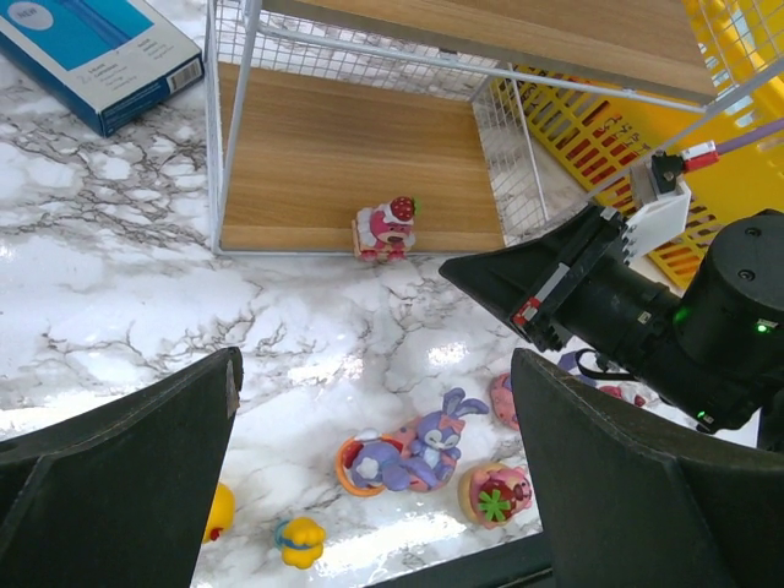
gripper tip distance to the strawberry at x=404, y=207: 262 millimetres
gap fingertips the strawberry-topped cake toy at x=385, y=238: 273 millimetres
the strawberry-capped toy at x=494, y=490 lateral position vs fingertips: 86 millimetres right
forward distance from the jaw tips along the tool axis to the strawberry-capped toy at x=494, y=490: 48 millimetres
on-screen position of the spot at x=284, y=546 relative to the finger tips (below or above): below
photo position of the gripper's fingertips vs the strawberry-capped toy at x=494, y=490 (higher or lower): higher
